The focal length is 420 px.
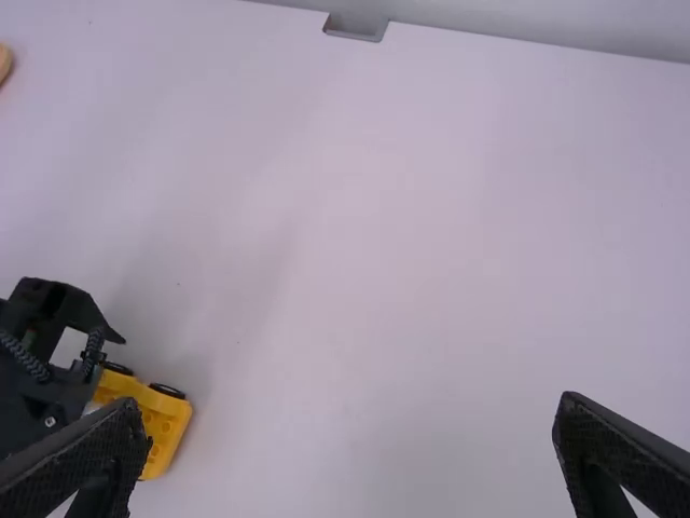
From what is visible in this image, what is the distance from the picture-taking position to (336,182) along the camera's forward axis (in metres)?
0.366

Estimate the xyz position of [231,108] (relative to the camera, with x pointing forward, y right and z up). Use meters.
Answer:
(0.411, -0.112, 0.152)

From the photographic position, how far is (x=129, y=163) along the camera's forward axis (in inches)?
15.82

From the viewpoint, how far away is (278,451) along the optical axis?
0.294m

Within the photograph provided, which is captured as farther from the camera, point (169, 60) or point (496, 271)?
point (169, 60)

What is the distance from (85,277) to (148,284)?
60 mm

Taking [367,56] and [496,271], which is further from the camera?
[367,56]

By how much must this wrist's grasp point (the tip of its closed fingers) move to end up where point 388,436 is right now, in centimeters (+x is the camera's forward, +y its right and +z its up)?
(19.4, 2.8, -8.3)

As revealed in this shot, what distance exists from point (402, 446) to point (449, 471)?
33mm

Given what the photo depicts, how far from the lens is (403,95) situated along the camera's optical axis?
1.288ft

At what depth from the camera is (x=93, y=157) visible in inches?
16.15

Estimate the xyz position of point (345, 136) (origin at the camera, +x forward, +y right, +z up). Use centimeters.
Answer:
(38.3, -0.1, 11.5)

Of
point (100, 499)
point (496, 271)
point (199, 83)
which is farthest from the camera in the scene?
point (199, 83)

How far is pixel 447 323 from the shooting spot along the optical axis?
1.023 feet

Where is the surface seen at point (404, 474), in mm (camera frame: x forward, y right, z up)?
(279, 39, -139)

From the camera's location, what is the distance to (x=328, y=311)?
1.069ft

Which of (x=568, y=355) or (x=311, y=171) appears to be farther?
(x=311, y=171)

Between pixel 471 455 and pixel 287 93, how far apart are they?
35.0 centimetres

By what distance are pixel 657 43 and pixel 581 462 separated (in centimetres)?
45.2

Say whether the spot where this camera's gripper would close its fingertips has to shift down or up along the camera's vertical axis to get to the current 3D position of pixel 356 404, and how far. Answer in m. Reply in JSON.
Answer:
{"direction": "down", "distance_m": 0.064}

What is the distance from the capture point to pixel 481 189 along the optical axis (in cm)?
34.8

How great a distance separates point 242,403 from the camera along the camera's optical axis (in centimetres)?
30.8

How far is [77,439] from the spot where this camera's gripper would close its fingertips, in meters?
0.053

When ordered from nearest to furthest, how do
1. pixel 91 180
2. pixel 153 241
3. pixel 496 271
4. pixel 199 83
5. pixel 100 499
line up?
1. pixel 100 499
2. pixel 496 271
3. pixel 153 241
4. pixel 91 180
5. pixel 199 83

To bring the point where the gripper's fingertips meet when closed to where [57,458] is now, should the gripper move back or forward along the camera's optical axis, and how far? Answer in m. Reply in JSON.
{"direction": "back", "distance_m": 0.026}

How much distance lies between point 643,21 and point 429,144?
0.219m

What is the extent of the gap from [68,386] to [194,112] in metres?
0.294
